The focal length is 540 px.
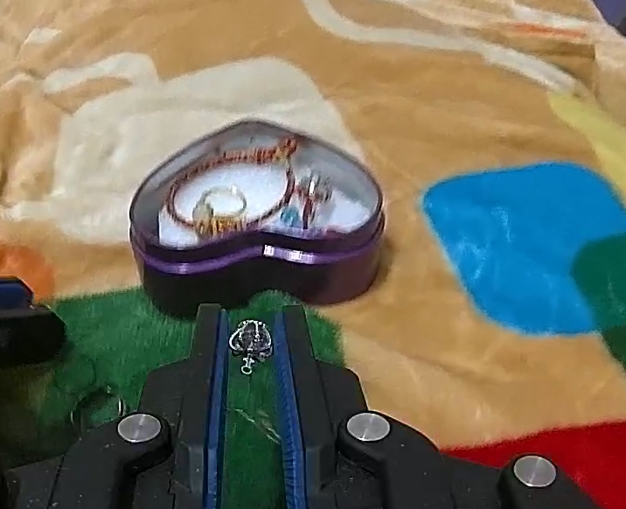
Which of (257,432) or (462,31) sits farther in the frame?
(462,31)

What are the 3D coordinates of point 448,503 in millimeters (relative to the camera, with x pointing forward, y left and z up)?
(68, -19, -35)

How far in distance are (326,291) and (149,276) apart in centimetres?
6.9

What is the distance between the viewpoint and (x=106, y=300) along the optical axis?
219 millimetres

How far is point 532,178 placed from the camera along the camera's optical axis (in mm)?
251

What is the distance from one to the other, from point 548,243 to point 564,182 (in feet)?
0.150

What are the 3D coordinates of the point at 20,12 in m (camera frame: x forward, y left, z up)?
(0.516, 0.337, 0.278)

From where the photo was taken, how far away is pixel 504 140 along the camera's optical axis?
267 millimetres

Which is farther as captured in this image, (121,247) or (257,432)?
(121,247)

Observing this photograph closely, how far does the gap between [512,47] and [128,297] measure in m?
0.368

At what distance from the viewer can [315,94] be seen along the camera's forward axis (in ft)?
1.024

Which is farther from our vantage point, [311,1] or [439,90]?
[311,1]

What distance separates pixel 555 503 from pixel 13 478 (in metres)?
0.080

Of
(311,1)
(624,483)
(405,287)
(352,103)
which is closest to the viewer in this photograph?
(624,483)

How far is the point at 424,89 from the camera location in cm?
30.7

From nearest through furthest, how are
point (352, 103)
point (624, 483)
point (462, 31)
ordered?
point (624, 483)
point (352, 103)
point (462, 31)

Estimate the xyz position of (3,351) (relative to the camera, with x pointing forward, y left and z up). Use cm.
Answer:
(13.7, 8.8, -3.0)

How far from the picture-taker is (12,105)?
1.026 ft

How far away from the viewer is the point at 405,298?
0.693 feet

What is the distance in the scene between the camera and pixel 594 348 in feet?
0.608

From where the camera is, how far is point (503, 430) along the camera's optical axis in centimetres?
16.3

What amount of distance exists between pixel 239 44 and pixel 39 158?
0.148 meters

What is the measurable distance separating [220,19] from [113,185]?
0.492 ft
